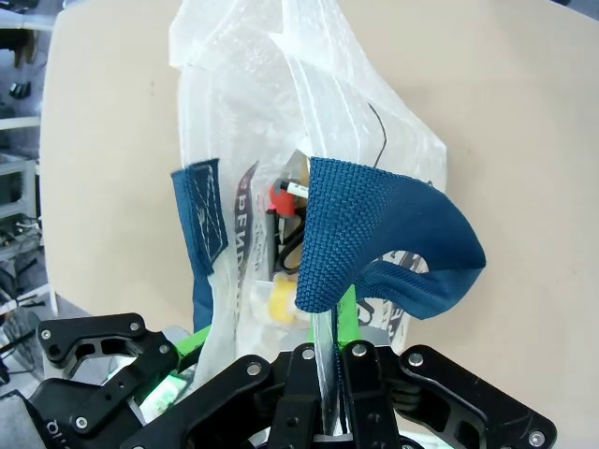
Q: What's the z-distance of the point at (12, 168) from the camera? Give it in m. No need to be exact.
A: 1.67 metres
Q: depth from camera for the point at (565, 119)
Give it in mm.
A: 276 millimetres
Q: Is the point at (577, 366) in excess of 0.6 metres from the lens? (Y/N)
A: N
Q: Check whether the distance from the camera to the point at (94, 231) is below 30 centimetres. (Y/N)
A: N
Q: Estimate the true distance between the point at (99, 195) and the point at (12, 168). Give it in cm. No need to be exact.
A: 203 centimetres
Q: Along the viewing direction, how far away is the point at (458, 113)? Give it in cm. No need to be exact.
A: 31 centimetres
